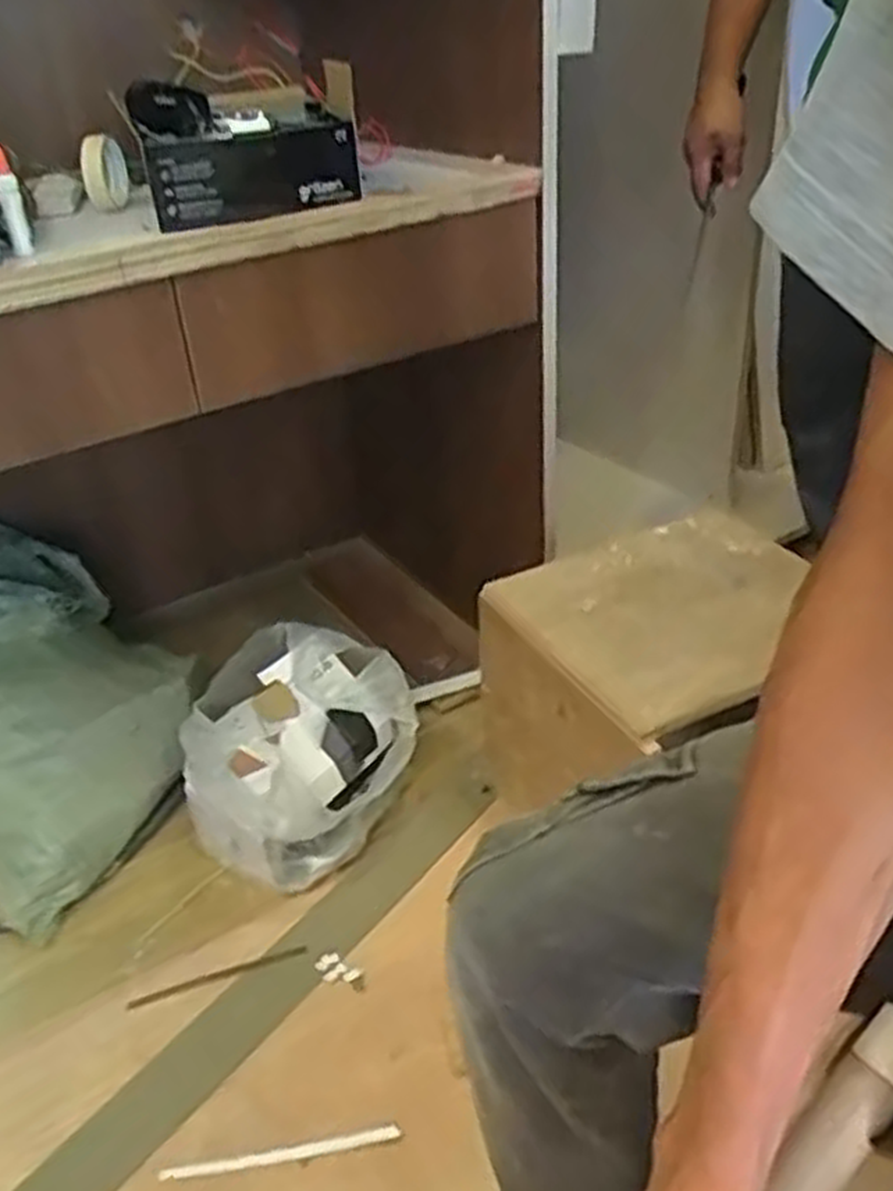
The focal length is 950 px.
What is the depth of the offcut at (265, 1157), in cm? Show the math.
Opposite edges: (158, 1181), (402, 1131)
True size ≈ 25.0 cm
Apparent size = √((402 − 158)² + (1181 − 1131)²) = 249 px
Depth = focal length × true size ÷ apparent size = 950 × 25.0 ÷ 249 = 95.4 cm
